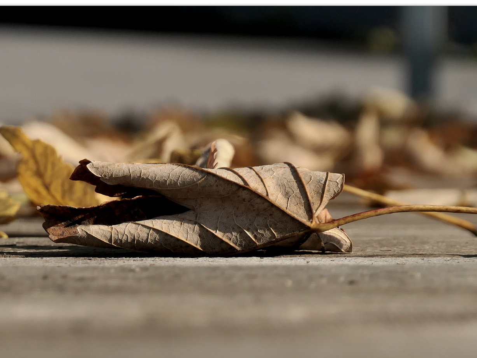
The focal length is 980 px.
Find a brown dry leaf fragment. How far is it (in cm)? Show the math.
Position in the image: (203, 210)
Edge pixels: (41, 210), (341, 190)
Size in the image = √((341 − 41)² + (210 − 190)²) = 301 px
Actual size ≈ 7.9 cm
Distance = focal length × actual size ÷ size in the image = 980 × 7.9 ÷ 301 = 25.7 cm
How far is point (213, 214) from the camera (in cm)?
25.8
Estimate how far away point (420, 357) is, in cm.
20.0
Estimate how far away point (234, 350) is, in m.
0.201
